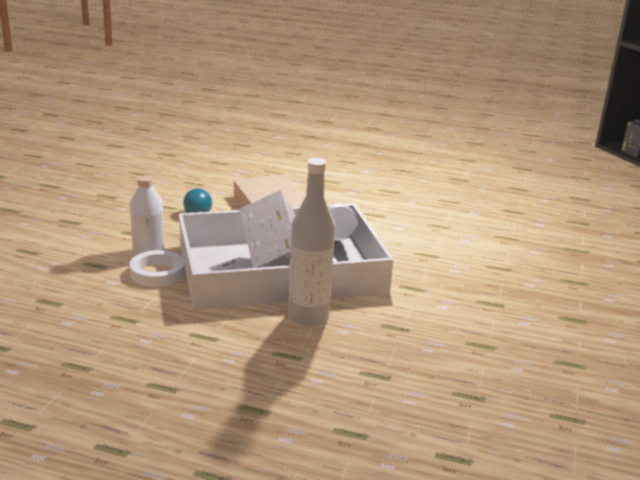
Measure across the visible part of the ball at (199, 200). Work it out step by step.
Actual size: about 6.4 cm
Edges: (183, 200), (212, 200)
Apparent size = 212 - 183 = 29 px
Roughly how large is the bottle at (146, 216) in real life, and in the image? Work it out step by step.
Actual size: about 15.2 cm
Edges: (145, 175), (148, 250)
Apparent size = sqrt((148 - 145)^2 + (250 - 175)^2) = 75 px
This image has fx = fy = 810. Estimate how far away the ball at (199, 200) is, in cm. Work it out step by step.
Depth = focal length * actual size / apparent size = 810 * 6.4 / 29 = 178.8 cm
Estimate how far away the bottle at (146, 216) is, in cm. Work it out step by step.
Depth = focal length * actual size / apparent size = 810 * 15.2 / 75 = 164.2 cm
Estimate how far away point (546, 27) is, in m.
3.98
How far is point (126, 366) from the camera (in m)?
1.31
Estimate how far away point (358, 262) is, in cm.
152.0
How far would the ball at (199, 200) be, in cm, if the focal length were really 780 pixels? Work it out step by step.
Depth = focal length * actual size / apparent size = 780 * 6.4 / 29 = 172.1 cm
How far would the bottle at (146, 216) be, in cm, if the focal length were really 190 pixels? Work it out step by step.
Depth = focal length * actual size / apparent size = 190 * 15.2 / 75 = 38.5 cm
